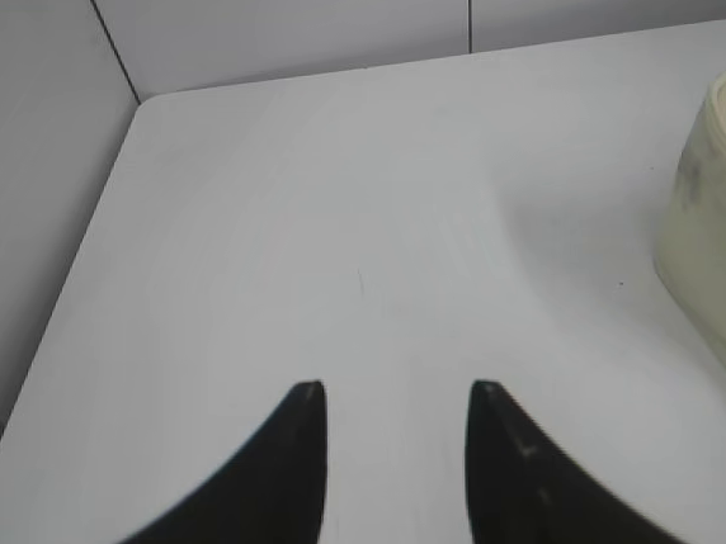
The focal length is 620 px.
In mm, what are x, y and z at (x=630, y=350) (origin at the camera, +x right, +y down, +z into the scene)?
(179, 53, 417)

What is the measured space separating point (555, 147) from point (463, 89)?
13.6 cm

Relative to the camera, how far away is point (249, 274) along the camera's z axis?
1.696ft

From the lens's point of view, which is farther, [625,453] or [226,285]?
[226,285]

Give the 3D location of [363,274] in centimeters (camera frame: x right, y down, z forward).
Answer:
(0.1, 0.2, 49.8)

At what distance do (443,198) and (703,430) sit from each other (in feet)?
0.881

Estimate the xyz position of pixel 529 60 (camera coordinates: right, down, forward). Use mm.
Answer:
(182, -231, 672)

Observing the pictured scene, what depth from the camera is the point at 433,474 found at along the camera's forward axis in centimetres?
37.8

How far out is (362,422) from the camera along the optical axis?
40.9 cm

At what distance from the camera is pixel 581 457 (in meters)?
0.373

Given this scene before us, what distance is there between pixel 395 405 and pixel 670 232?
8.63 inches

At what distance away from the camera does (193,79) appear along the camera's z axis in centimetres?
75.9

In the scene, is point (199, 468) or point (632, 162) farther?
point (632, 162)

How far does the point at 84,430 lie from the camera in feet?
1.443

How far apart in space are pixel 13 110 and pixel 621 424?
0.534 meters

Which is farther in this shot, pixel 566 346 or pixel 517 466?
pixel 566 346

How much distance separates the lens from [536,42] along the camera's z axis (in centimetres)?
75.2

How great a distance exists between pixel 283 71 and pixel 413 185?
0.967 feet

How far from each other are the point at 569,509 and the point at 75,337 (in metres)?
0.491

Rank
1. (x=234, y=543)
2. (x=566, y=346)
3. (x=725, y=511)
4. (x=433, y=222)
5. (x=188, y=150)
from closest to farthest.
(x=234, y=543), (x=725, y=511), (x=566, y=346), (x=433, y=222), (x=188, y=150)

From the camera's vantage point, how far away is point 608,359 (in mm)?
415

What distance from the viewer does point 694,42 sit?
2.127ft

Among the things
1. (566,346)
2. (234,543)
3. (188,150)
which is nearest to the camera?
(234,543)
